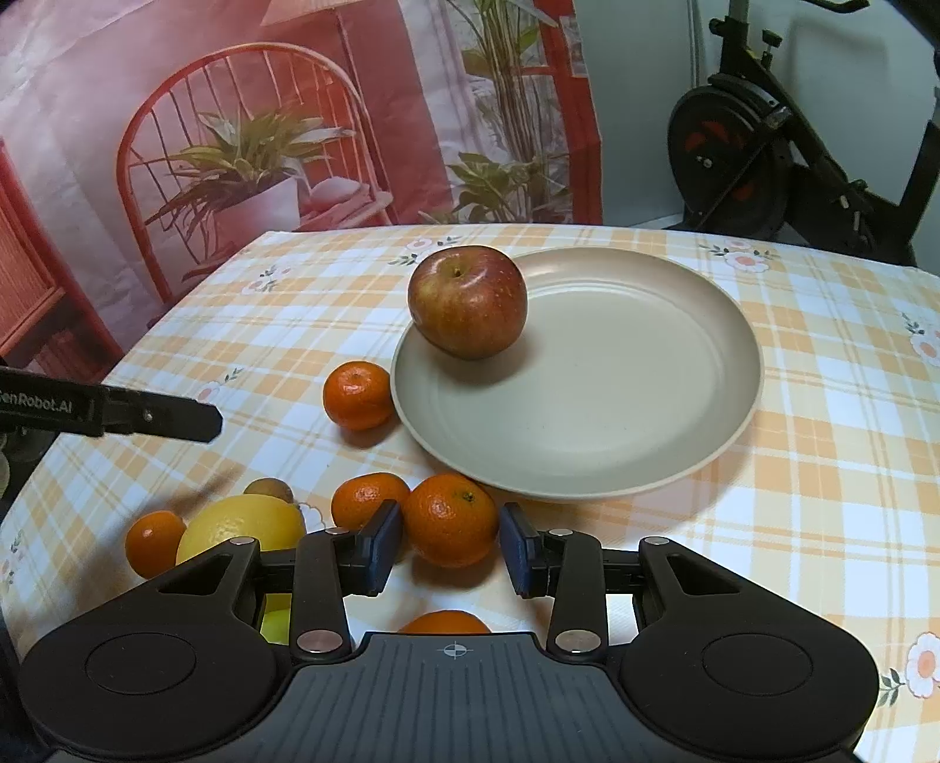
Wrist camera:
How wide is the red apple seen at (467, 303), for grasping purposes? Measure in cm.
6.4 centimeters
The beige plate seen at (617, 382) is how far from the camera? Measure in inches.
8.6 inches
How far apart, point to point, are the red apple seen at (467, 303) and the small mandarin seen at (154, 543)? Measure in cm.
20.8 centimeters
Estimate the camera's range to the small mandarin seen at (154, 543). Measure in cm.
18.5 centimeters
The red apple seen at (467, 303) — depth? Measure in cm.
21.6 centimeters
